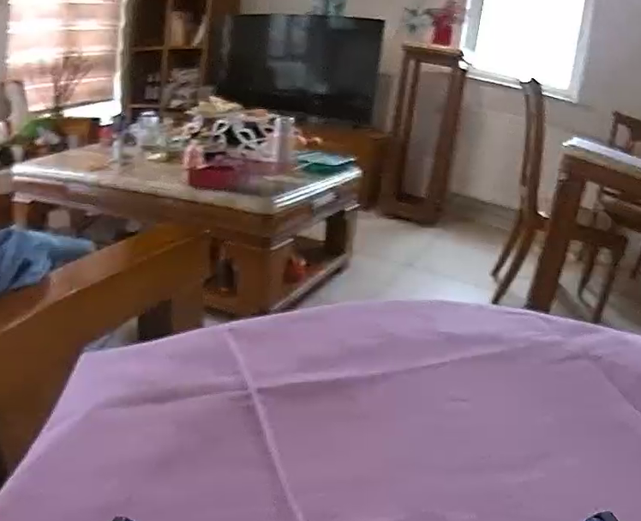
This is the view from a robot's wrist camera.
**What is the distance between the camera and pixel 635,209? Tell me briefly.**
The depth is 9 feet.

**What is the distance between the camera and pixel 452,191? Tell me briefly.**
The depth is 11 feet.

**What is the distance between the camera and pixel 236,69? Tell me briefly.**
The depth is 12 feet.

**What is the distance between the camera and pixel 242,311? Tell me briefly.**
The depth is 6 feet.

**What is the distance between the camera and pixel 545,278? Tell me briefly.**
The depth is 6 feet.

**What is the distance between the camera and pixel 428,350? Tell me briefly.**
The depth is 1 foot.

